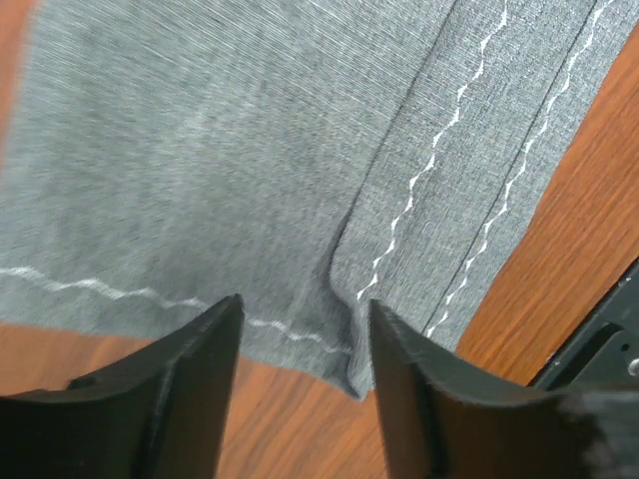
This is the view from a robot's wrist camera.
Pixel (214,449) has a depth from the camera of 113 mm.
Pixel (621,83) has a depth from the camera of 205 mm.
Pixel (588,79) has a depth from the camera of 201 mm.
